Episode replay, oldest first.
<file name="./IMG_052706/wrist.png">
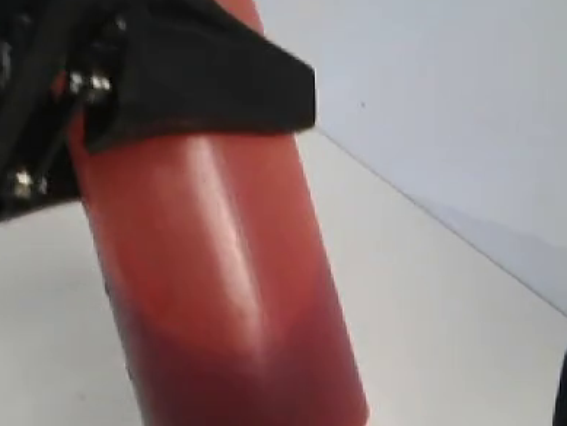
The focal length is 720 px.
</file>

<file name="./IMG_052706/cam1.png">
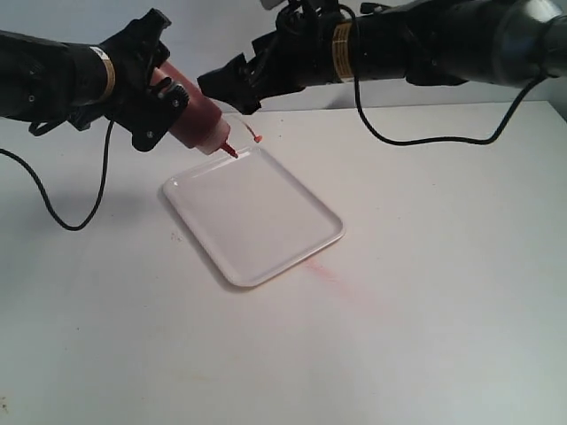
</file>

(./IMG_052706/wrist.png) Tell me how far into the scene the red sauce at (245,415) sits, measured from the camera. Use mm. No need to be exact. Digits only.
154
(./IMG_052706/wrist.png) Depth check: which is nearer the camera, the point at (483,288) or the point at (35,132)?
point at (35,132)
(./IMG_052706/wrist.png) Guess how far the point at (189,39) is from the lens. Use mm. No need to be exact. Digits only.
162
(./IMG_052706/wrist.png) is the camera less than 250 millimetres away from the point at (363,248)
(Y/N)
N.
